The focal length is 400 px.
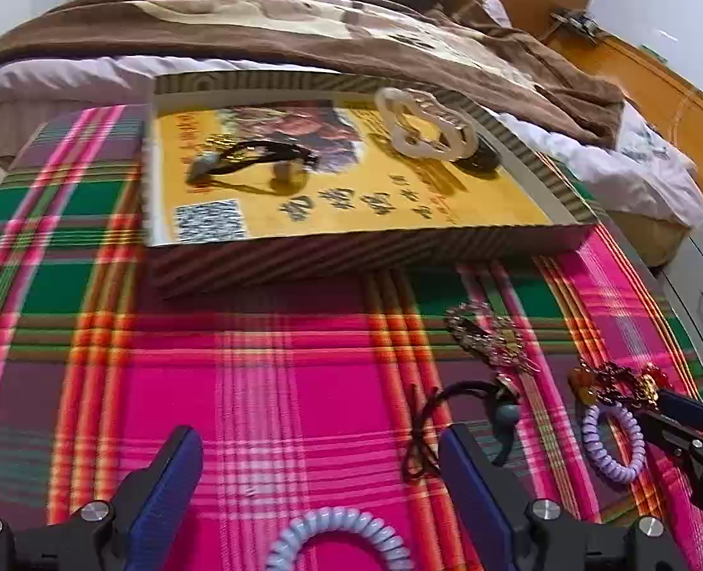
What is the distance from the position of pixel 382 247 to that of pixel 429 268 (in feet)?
0.156

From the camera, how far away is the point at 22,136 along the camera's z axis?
1.498ft

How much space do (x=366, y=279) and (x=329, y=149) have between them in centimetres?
13.3

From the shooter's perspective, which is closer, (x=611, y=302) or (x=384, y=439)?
(x=384, y=439)

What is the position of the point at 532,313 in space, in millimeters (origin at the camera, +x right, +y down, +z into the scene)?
(116, 16, 235)

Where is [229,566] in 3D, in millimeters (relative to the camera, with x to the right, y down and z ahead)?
(-41, 97, 107)

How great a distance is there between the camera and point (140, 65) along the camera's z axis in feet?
1.593

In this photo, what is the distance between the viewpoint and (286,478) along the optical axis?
135 millimetres

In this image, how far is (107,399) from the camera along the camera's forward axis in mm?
135

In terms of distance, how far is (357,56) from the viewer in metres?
0.692

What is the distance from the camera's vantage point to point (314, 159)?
274 millimetres

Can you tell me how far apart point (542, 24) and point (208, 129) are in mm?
2249

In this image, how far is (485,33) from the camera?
5.197ft

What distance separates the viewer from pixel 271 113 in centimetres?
32.4

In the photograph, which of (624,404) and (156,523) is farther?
(624,404)

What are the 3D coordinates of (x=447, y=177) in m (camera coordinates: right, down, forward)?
(0.080, -0.091, 0.315)

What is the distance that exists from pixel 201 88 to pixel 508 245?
0.283 meters

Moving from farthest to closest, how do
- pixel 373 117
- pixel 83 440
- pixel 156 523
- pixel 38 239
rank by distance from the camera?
pixel 373 117 > pixel 38 239 > pixel 83 440 > pixel 156 523

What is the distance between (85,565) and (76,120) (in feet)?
1.197

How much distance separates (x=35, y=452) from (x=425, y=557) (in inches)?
6.38

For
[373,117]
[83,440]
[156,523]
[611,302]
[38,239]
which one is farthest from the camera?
[373,117]

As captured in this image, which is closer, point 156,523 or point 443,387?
point 156,523

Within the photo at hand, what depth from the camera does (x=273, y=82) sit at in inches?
13.03
